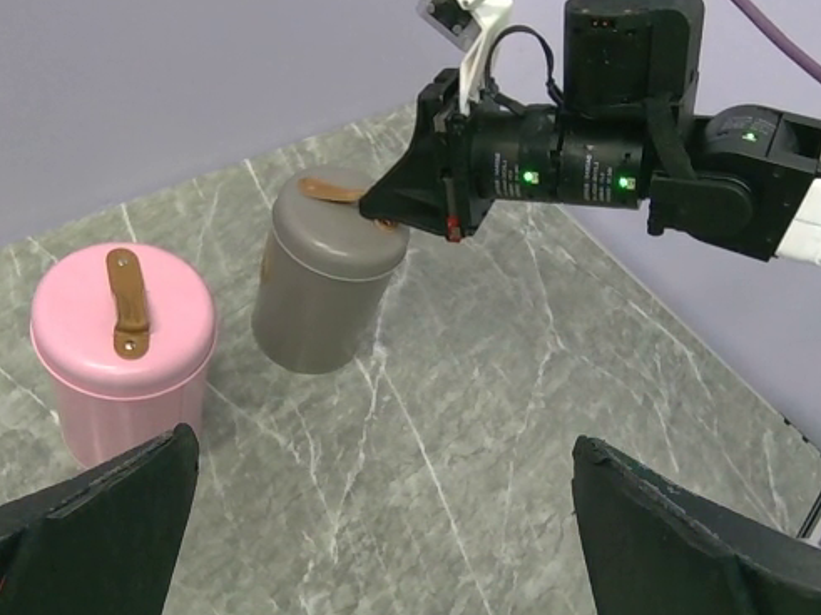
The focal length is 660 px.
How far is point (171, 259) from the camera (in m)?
0.430
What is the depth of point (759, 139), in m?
0.348
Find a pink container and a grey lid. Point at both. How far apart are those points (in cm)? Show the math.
Pink container: pixel (122, 345), depth ~ 38.3 cm
Grey lid: pixel (328, 236), depth ~ 49.0 cm
Gap across the image ~ 13.8 cm
Depth gap = 49.0 - 38.3 = 10.7 cm
Distance = sqrt(gap across the image**2 + depth gap**2) = sqrt(13.8**2 + 10.7**2) = 17.5 cm
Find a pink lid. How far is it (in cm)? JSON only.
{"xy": [74, 315], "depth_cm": 38.7}
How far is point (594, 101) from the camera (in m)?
0.361
